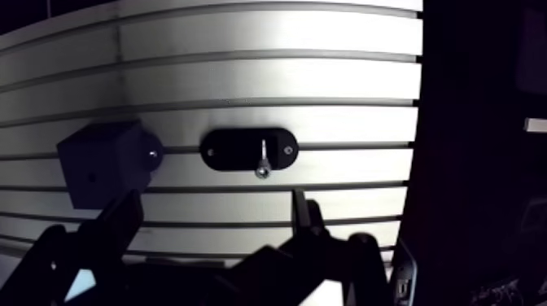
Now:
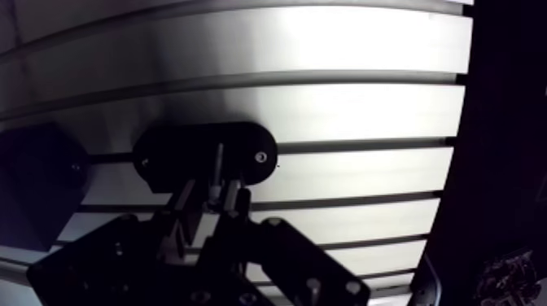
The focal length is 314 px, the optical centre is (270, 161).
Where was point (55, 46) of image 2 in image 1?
[150, 67]
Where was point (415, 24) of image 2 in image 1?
[384, 69]
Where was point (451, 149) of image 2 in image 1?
[411, 150]
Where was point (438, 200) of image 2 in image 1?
[405, 188]
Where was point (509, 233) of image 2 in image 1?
[495, 263]
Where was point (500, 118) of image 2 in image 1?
[481, 153]
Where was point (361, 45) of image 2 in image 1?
[351, 82]
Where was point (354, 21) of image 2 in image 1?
[346, 67]
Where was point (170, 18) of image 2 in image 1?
[237, 59]
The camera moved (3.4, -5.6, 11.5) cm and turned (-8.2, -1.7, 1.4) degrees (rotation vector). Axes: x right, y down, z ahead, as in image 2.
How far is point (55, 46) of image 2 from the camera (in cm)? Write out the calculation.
Same point in image 1: (150, 67)
Lens distortion: too large to triangulate
Depth by eye ≈ 17.3 cm
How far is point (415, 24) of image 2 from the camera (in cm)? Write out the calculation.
Same point in image 1: (384, 69)
Lens distortion: too large to triangulate
Depth by eye ≈ 16.9 cm
